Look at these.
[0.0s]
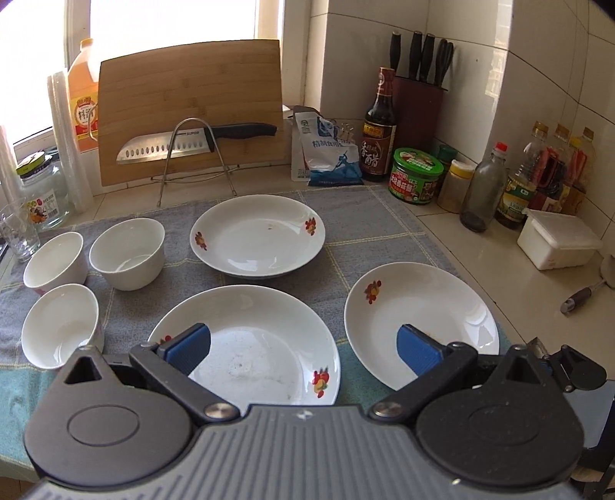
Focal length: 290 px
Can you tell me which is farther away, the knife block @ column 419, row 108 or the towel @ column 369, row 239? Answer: That's the knife block.
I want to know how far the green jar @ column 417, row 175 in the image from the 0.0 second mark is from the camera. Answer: Roughly 48.5cm.
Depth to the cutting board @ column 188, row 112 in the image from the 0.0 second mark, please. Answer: Its depth is about 43.2cm.
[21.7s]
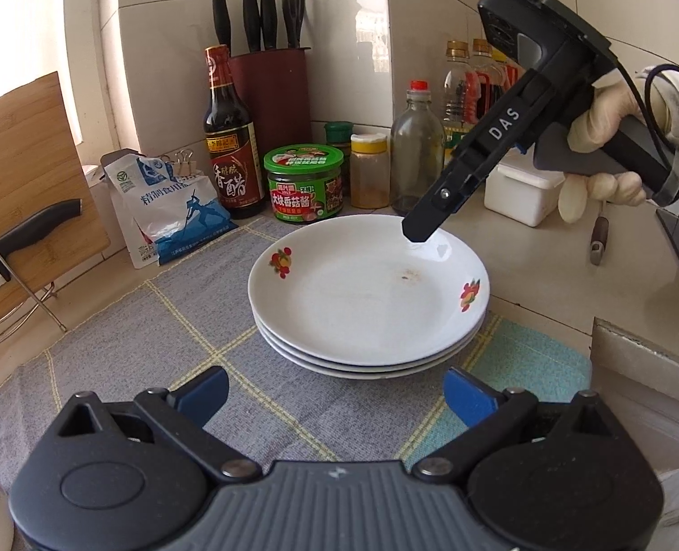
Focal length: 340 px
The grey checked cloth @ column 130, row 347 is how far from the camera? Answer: Estimated at 24.9cm.
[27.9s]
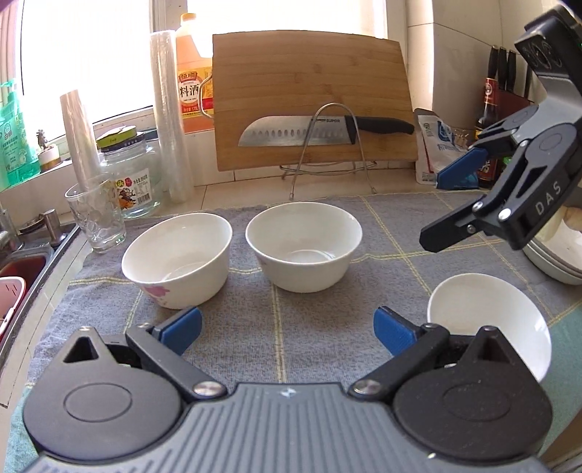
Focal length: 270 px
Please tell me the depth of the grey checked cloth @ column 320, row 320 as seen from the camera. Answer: It's about 21.3cm away.
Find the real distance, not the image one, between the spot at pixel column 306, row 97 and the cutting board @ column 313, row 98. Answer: Best guess: 1.0cm.
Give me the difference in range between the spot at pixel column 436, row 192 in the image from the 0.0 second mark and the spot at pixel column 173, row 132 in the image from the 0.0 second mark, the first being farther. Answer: About 13.1cm further away.
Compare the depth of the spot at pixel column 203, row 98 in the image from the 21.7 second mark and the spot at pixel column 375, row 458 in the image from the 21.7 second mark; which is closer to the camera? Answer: It's the spot at pixel column 375, row 458 in the image from the 21.7 second mark.
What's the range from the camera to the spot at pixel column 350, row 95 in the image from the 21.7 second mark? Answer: It's about 43.9cm away.
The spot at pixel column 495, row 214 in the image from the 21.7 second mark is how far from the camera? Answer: 43.2cm, roughly.
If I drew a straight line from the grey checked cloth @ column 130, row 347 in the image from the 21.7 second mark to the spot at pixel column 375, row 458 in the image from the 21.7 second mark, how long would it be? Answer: Somewhere around 22.2cm.
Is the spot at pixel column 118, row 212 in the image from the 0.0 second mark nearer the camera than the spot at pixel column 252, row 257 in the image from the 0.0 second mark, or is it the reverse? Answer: The spot at pixel column 252, row 257 in the image from the 0.0 second mark, by the look of it.
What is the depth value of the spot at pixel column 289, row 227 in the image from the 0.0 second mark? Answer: Maybe 42.3cm.
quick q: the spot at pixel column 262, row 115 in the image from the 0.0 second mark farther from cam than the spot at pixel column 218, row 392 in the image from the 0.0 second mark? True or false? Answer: True
